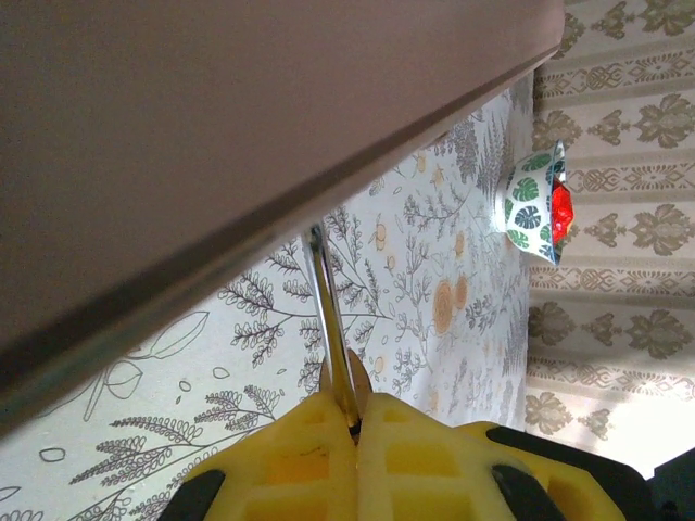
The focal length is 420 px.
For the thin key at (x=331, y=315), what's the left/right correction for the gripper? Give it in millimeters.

left: 6 mm

